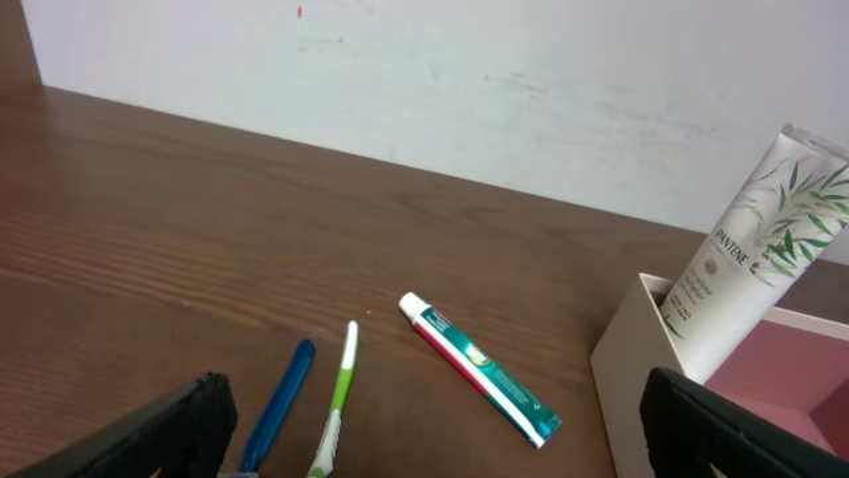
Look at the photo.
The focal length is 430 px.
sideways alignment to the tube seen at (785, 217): 19.1 centimeters right
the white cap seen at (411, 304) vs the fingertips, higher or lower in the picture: Higher
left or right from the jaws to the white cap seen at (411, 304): Left
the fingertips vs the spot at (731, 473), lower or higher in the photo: Higher
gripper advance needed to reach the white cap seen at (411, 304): 21.4 centimeters
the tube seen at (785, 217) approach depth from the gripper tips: 13.9 centimeters
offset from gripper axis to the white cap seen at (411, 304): 1.3 centimeters left; 12.4 centimeters down
